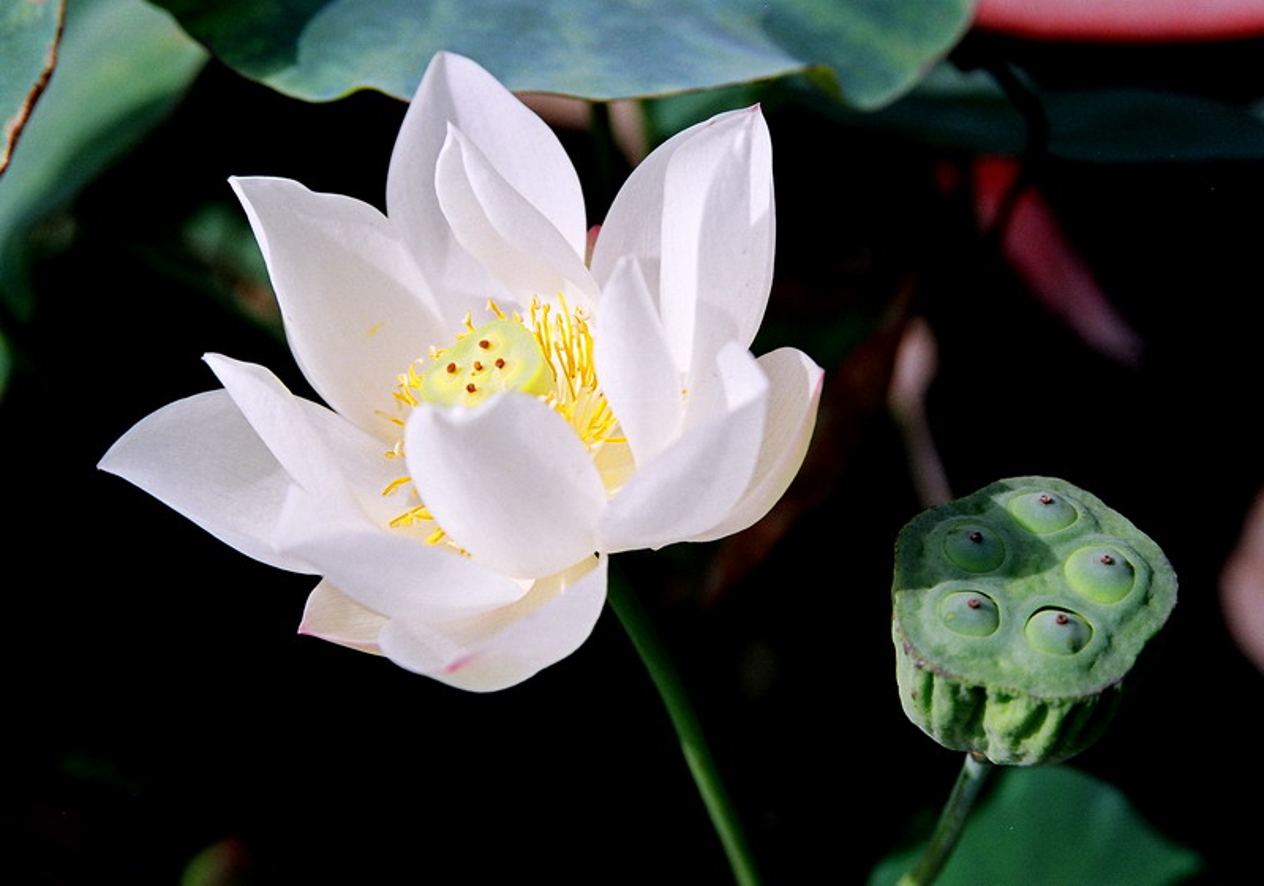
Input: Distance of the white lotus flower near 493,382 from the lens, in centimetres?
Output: 54.3 cm
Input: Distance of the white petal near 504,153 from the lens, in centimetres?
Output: 53.5 cm
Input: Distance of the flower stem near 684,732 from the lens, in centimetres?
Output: 54.0 cm
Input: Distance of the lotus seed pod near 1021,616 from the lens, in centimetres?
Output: 47.0 cm
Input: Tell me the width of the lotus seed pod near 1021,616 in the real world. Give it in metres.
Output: 0.071 m
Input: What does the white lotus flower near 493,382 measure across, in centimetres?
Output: 17.0 cm
